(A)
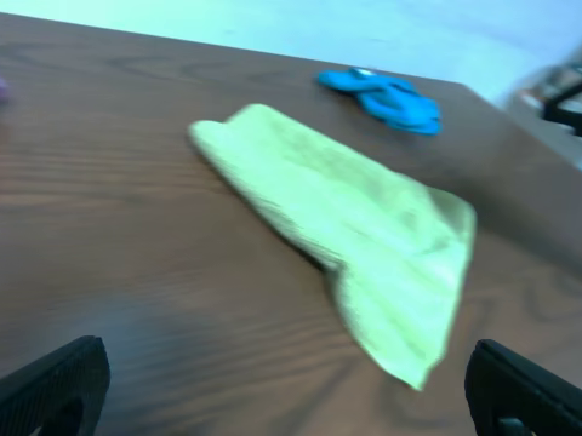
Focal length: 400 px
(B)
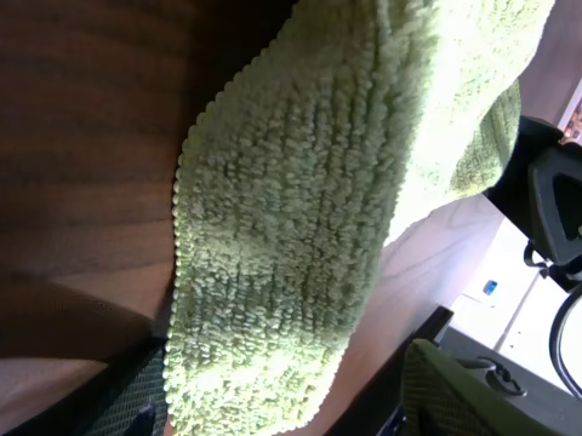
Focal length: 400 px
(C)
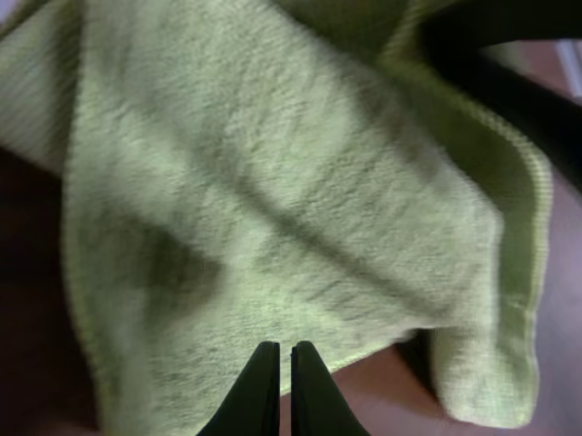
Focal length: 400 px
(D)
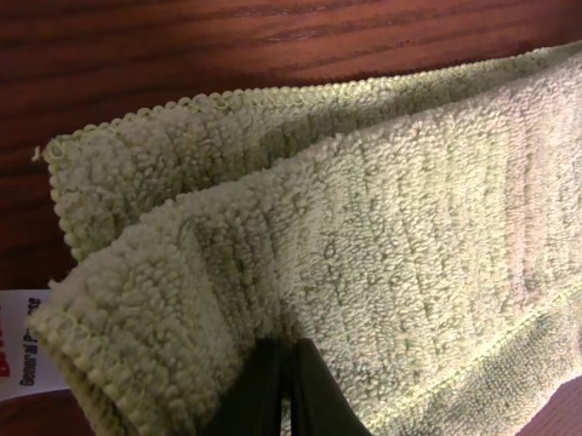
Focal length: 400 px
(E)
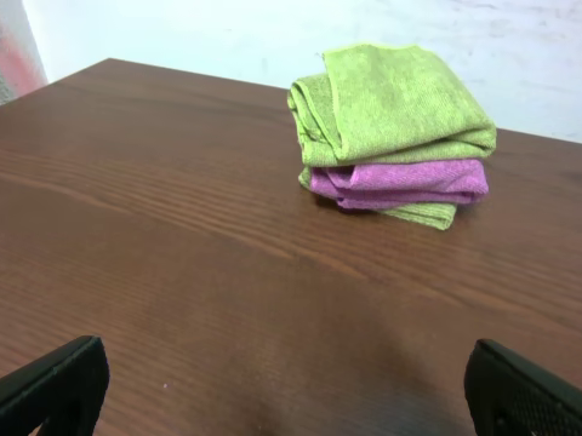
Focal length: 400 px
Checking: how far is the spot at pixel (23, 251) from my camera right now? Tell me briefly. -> The spot at pixel (23, 251) sits about 318 millimeters away.
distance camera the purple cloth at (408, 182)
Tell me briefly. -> Around 327 millimeters.
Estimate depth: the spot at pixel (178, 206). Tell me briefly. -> The camera is 375 millimeters from the spot at pixel (178, 206).
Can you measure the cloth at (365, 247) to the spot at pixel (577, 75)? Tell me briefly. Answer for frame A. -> Roughly 1230 millimeters.
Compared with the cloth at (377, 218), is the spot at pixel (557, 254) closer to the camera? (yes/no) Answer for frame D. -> no
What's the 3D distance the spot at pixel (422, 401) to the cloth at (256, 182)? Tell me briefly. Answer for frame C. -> About 162 millimeters.
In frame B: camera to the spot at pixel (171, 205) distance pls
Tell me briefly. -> Looks like 78 millimeters.
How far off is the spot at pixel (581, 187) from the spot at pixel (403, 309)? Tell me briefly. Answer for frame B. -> I'd say 162 millimeters.
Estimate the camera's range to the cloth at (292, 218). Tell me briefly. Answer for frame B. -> It's 75 millimeters away.
